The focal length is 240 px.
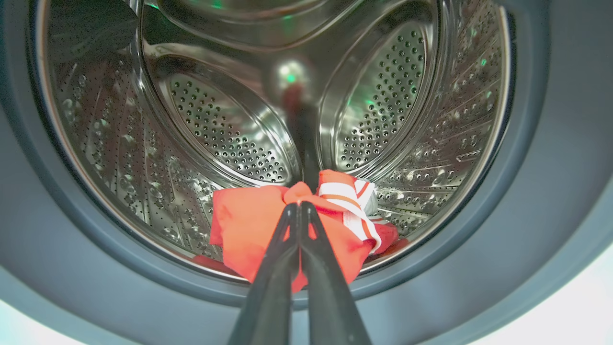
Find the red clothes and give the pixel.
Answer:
[249,225]

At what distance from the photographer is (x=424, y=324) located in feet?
0.53
